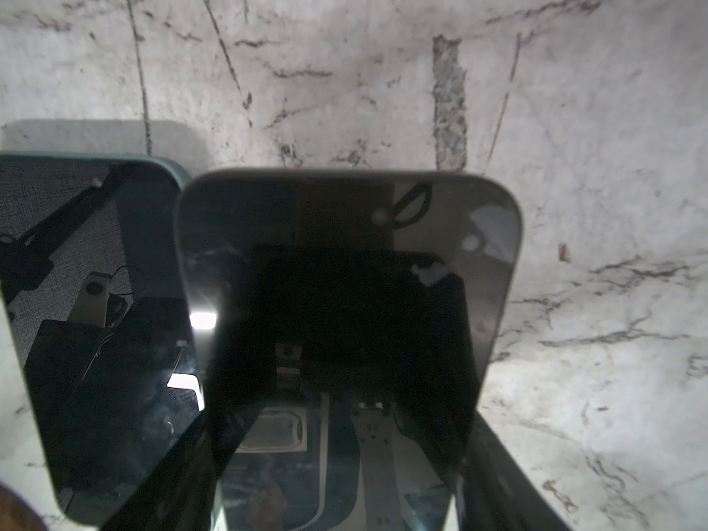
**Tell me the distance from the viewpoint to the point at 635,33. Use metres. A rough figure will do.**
about 0.09 metres

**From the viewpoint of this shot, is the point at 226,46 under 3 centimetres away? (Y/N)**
N

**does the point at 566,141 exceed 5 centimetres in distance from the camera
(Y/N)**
Y

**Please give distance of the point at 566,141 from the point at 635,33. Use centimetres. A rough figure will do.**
about 3 centimetres

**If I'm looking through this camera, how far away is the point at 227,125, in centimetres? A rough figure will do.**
about 9 centimetres

